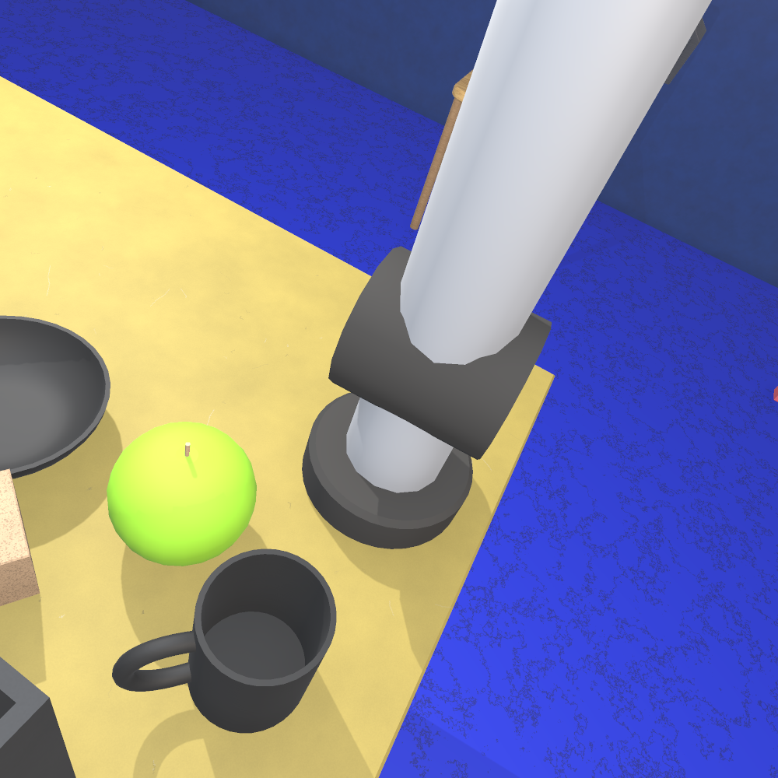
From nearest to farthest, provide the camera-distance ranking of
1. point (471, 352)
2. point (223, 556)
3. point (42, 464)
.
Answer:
point (471, 352), point (42, 464), point (223, 556)

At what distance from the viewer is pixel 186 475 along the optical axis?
0.356 metres

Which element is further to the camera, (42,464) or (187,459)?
(42,464)

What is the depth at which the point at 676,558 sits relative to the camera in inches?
59.96

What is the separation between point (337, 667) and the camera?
0.387 meters

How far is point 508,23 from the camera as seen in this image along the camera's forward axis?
0.762 ft

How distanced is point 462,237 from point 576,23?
3.76 inches

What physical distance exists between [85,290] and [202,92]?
209.9 centimetres

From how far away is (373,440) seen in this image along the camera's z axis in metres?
0.412

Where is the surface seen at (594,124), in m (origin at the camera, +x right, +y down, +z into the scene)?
(0.074, -0.096, 0.239)

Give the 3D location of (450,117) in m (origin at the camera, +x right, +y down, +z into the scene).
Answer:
(0.174, -0.763, 1.857)

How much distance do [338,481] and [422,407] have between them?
0.102 metres

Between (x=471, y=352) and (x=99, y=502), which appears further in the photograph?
(x=99, y=502)

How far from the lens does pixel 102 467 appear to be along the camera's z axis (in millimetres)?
430

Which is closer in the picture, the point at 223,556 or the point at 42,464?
the point at 42,464

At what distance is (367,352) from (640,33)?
0.634 ft

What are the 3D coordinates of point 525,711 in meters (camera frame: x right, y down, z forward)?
(0.247, 0.583, 1.194)

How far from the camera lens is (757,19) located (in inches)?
81.47

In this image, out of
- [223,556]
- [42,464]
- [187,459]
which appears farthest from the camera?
[223,556]

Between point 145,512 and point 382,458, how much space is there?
0.469ft

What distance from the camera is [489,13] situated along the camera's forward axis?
236.8cm

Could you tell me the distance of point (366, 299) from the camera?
1.144 feet

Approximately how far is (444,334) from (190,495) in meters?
0.160
